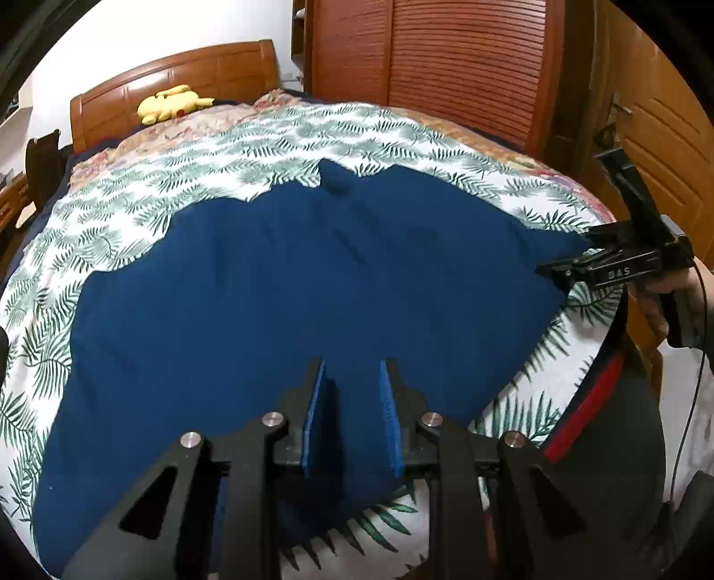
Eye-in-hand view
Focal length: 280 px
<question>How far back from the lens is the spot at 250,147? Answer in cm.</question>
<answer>56.4 cm.</answer>
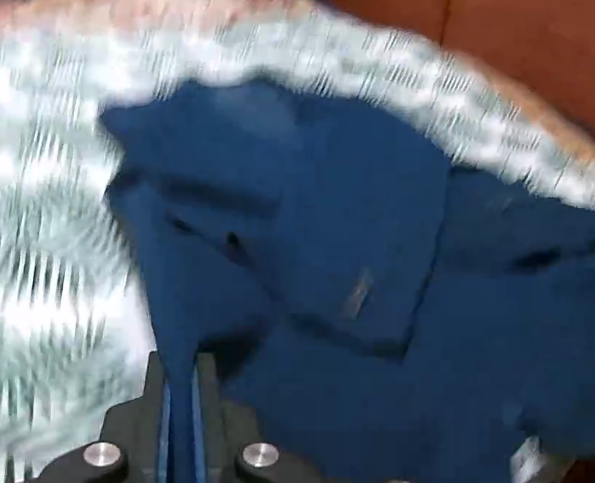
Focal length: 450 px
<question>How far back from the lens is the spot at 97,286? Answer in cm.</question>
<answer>30.8 cm.</answer>
